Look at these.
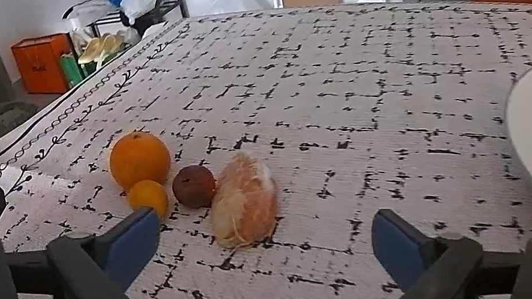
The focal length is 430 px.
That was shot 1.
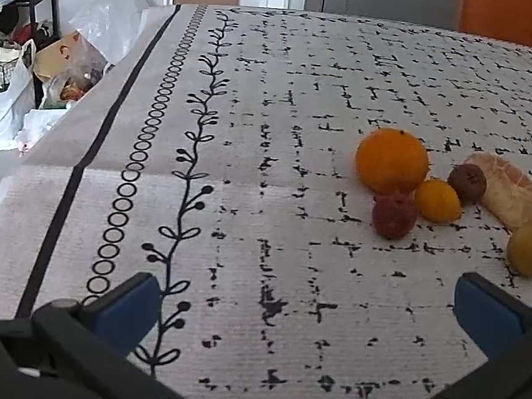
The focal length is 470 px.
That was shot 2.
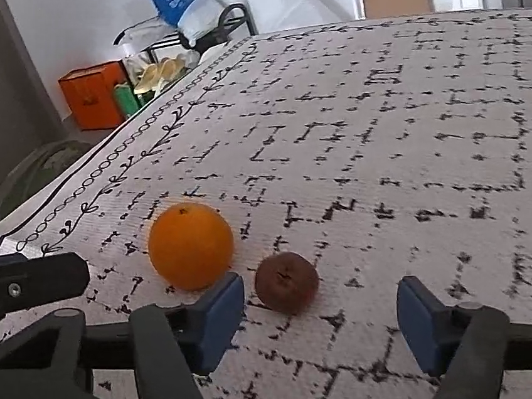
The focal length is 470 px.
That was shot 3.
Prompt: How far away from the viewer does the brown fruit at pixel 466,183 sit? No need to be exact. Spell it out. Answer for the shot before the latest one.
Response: twenty-seven centimetres

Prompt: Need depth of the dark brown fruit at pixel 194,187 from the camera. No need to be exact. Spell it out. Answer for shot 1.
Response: twenty-five centimetres

